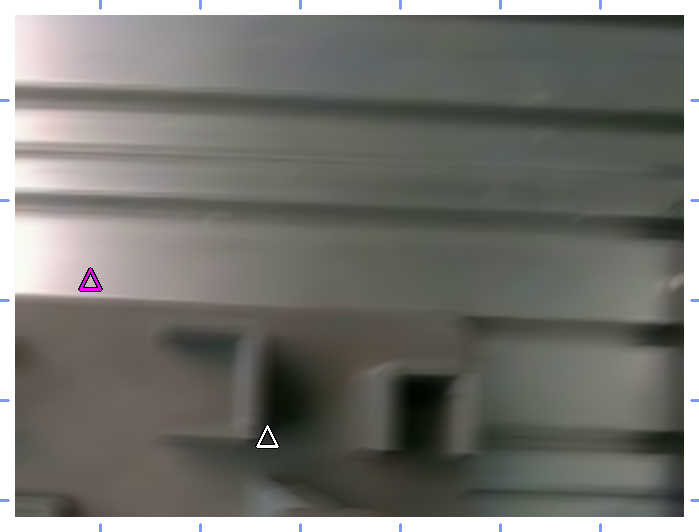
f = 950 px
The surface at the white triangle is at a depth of thirty-three centimetres.
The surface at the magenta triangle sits thirty-four centimetres from the camera.
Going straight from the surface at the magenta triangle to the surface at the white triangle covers nine centimetres.
